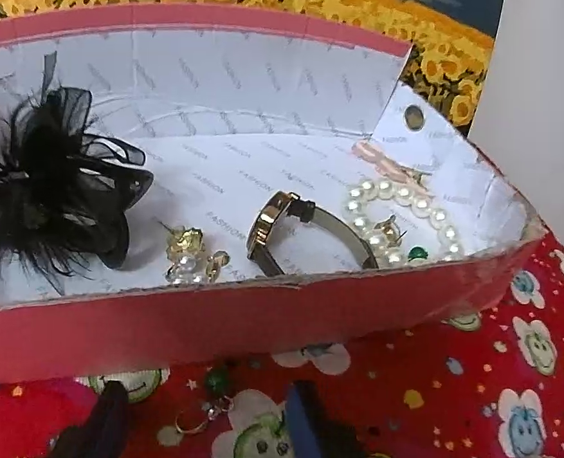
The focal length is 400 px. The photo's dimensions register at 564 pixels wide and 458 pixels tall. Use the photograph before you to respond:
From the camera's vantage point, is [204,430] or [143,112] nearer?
[204,430]

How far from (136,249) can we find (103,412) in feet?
0.290

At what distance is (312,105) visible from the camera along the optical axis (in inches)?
10.53

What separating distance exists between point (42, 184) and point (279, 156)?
6.24 inches

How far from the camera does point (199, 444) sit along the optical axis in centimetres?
11.0

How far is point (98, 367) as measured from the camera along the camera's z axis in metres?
0.113

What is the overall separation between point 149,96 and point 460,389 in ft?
0.751

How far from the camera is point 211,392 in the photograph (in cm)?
12.4

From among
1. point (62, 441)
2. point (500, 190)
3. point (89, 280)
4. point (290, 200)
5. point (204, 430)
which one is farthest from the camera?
point (500, 190)

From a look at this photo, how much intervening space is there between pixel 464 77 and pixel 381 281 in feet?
0.878

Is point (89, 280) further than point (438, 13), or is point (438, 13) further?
point (438, 13)

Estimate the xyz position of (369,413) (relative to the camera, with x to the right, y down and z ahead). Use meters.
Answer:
(0.035, 0.066, 0.133)

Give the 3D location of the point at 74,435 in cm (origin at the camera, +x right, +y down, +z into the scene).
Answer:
(-4.7, 4.8, 7.3)

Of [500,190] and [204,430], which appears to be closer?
[204,430]

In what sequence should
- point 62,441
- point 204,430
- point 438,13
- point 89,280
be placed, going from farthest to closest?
point 438,13 → point 89,280 → point 204,430 → point 62,441

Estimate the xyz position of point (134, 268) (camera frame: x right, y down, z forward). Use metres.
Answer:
(-0.061, 0.016, 0.154)

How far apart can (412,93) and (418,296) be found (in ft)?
0.565

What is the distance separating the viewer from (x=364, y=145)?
0.905 ft

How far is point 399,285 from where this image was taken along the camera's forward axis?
0.129 meters

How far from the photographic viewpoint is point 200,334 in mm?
115

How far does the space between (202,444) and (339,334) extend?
2.59 inches

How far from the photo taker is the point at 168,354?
0.119m

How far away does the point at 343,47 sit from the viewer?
0.236 meters
